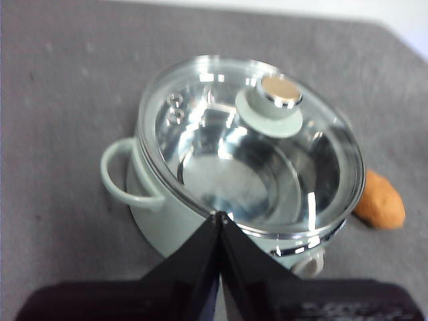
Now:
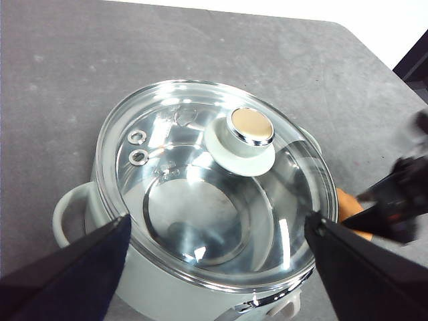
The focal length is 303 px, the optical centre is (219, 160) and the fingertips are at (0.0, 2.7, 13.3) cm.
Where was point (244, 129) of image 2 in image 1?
[273, 92]
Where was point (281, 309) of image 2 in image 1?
[303, 267]
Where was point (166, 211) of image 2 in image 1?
[199, 178]
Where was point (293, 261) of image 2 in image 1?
[317, 218]
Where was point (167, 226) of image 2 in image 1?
[200, 191]
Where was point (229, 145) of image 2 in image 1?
[258, 108]
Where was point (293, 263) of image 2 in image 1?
[318, 220]
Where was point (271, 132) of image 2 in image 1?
[299, 95]
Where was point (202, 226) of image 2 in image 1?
[232, 194]
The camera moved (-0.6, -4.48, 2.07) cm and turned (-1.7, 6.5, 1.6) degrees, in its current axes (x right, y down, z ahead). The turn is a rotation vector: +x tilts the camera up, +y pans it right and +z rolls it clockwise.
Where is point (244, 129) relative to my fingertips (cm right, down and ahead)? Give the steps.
In image 1: (273, 92)
Lens distortion: small
Corrected for the turn = (273, 92) rotated by (1.7, -6.5, -1.6) degrees = (236, 82)
Parallax in y = 82 - 129 = -47 px
Pixels from centre = 82 - 160 = -78 px
Depth = (focal length * move down - pixels from centre * move ahead) / parallax = (303 * (-4.48) - (-78) * 2.07) / (-47) = (-1357.44 - (-161.46)) / (-47) = -1195.98 / (-47) = 25.4 cm
Right of the camera = (x - centre x) * depth / focal length = (244 - 219) * 25.4 / 303 = 2.1 cm
Down from the camera = (y - centre y) * depth / focal length = (129 - 160) * 25.4 / 303 = -2.6 cm
From the fingertips = (right, down, depth) - fingertips = (2.1, -2.6, 25.4) - (0.0, 2.7, 13.3) = (2.1, -5.3, 12.1) cm
If I closed now, would that point be between the fingertips? no
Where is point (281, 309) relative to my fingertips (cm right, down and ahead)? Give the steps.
In image 1: (303, 267)
Lens distortion: small
Corrected for the turn = (303, 267) rotated by (1.7, -6.5, -1.6) degrees = (269, 253)
Parallax in y = 253 - 309 = -56 px
Pixels from centre = 253 - 160 = 93 px
Depth = (focal length * move down - pixels from centre * move ahead) / parallax = (303 * (-4.48) - 93 * 2.07) / (-56) = (-1357.44 - 192.51) / (-56) = -1549.95 / (-56) = 27.7 cm
Right of the camera = (x - centre x) * depth / focal length = (281 - 219) * 27.7 / 303 = 5.7 cm
Down from the camera = (y - centre y) * depth / focal length = (309 - 160) * 27.7 / 303 = 13.6 cm
From the fingertips = (right, down, depth) - fingertips = (5.7, 13.6, 27.7) - (0.0, 2.7, 13.3) = (5.7, 10.9, 14.4) cm
If I closed now, would that point be between the fingertips? no
